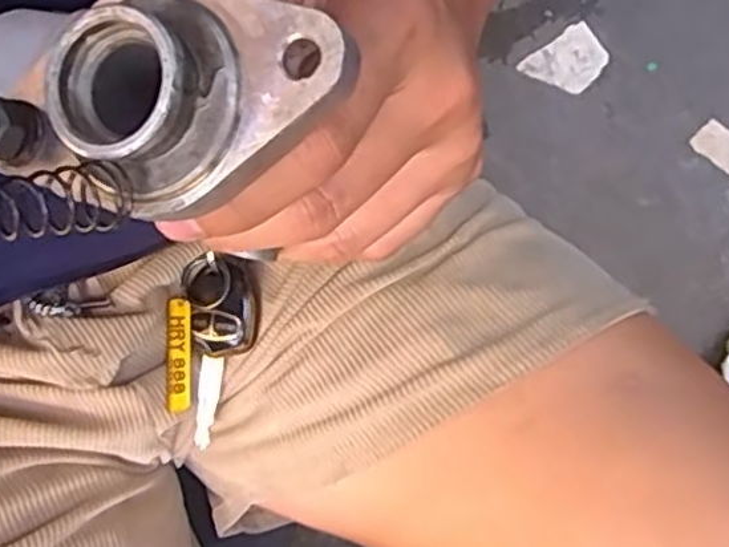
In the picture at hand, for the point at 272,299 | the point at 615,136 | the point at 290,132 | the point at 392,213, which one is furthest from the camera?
the point at 615,136

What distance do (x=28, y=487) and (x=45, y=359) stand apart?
6.5cm

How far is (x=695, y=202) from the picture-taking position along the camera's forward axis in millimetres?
1104

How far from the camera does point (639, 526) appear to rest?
0.314 metres

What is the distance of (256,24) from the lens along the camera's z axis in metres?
0.166

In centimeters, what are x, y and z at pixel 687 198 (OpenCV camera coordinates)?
(42.5, -9.9, 110.8)

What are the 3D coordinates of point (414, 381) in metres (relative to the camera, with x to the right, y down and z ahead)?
(0.022, 0.048, 0.365)

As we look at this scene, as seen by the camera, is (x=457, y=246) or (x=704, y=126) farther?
(x=704, y=126)

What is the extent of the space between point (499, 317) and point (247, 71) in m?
0.225

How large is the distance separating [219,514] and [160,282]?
16.2cm

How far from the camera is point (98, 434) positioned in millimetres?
361

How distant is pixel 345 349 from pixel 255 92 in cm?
22.2

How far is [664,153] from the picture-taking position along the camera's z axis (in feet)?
3.737

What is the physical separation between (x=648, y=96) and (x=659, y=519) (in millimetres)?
969

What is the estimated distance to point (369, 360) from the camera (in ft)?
1.221

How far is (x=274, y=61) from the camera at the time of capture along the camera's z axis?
16.5 cm

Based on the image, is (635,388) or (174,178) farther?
(635,388)

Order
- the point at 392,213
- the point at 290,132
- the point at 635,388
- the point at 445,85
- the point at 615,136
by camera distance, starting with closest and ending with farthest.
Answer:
the point at 290,132, the point at 445,85, the point at 392,213, the point at 635,388, the point at 615,136

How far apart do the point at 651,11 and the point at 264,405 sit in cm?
106.3

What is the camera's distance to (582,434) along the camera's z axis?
0.335 metres

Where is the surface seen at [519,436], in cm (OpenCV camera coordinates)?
(6.4, 6.7, 34.3)

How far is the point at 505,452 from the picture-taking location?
0.342 m

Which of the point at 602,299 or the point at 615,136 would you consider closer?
the point at 602,299
